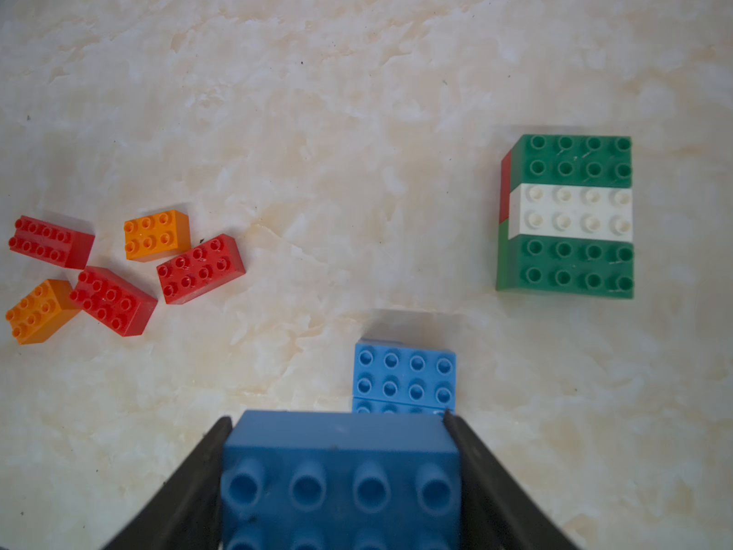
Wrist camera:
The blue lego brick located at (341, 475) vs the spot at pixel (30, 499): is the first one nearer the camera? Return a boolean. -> True
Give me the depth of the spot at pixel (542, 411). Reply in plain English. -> The spot at pixel (542, 411) lies at roughly 23.1 centimetres from the camera.
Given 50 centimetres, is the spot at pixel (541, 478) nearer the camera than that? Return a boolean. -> True
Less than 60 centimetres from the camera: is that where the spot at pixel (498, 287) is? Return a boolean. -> True
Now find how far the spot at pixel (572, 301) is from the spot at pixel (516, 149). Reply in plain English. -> The direct distance between the spot at pixel (516, 149) and the spot at pixel (572, 301) works out to 11.1 centimetres.
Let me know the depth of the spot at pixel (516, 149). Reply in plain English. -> The depth of the spot at pixel (516, 149) is 22.5 centimetres.
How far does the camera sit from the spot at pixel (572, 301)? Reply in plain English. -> Relative to the camera, the spot at pixel (572, 301) sits at a depth of 23.9 centimetres.
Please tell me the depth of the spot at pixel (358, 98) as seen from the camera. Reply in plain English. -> Relative to the camera, the spot at pixel (358, 98) sits at a depth of 27.1 centimetres.
